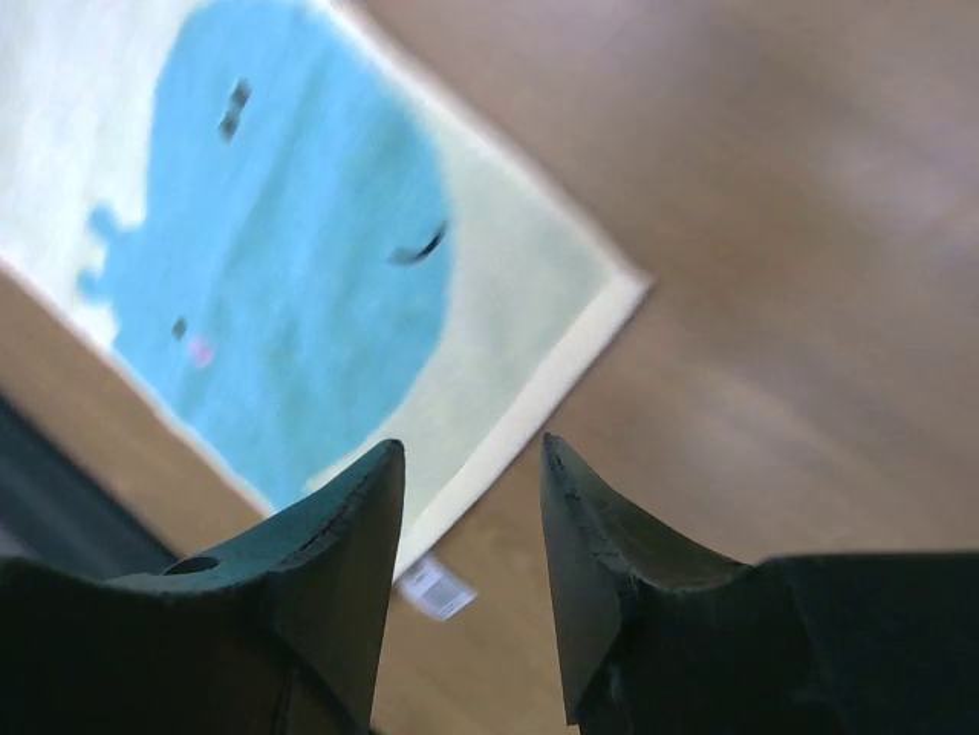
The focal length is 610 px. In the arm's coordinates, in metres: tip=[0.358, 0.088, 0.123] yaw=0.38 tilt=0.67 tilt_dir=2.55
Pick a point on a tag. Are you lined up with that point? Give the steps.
Tag: at (430, 585)
Going straight down, the gripper lands at: (581, 345)
Gap right in the picture ~ -0.078 m
Gap up in the picture ~ -0.140 m
Picture right, in the arm's axes = (cos(yaw), sin(yaw)) = (cos(0.38), sin(0.38)) = (0.929, 0.371)
Picture up, in the arm's axes = (-sin(yaw), cos(yaw)) = (-0.371, 0.929)
Move = gap right * picture right + gap up * picture up = -0.078 * (0.929, 0.371) + (-0.140) * (-0.371, 0.929) = (-0.021, -0.159) m
New position = tip + move = (0.358, 0.088) + (-0.021, -0.159) = (0.337, -0.071) m
Distance to move = sqrt((-0.021)**2 + (-0.159)**2) = 0.160 m
Lined up (within 0.02 m)? 0.160 >= 0.02, so no
